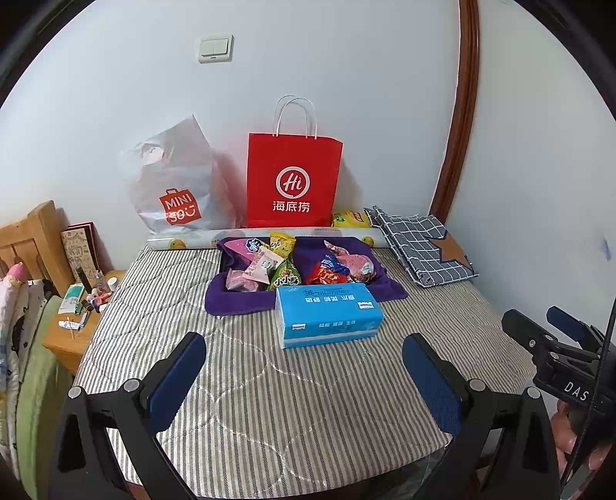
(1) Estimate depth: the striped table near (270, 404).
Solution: roughly 26.1 cm
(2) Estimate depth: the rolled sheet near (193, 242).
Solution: roughly 52.3 cm
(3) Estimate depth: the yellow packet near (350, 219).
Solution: roughly 68.7 cm
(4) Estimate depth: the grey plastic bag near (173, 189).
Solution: roughly 46.0 cm
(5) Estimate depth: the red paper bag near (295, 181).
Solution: roughly 56.1 cm
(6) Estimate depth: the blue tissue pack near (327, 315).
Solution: roughly 32.9 cm
